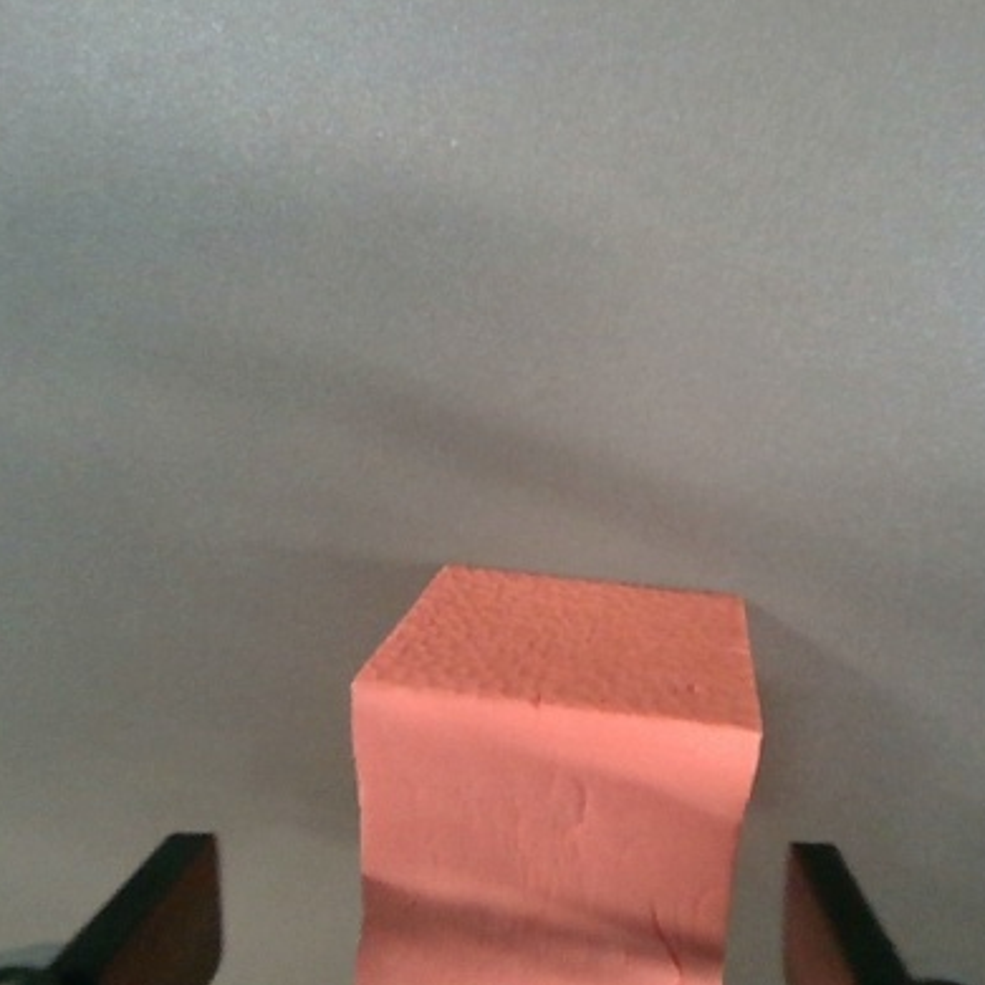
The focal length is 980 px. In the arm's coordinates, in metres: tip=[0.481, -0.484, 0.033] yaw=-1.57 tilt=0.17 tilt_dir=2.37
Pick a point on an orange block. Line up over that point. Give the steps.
Orange block: at (554, 822)
Spot straight below the gripper: (504, 898)
Offset right in the picture ≈ 0.011 m
Offset up in the picture ≈ 0.025 m
Picture right, in the arm's axes = (cos(yaw), sin(yaw)) = (cos(-1.57), sin(-1.57)) = (0.001, -1.000)
Picture up, in the arm's axes = (-sin(yaw), cos(yaw)) = (1.000, 0.001)
Move = offset right * picture right + offset up * picture up = 0.011 * (0.001, -1.000) + 0.025 * (1.000, 0.001) = (0.025, -0.011) m
New position = tip + move = (0.481, -0.484) + (0.025, -0.011) = (0.506, -0.495) m
Distance to move = sqrt(0.025^2 + (-0.011)^2) = 0.027 m
Lined up before moving (within 0.02 m)? 0.027 >= 0.02, so no
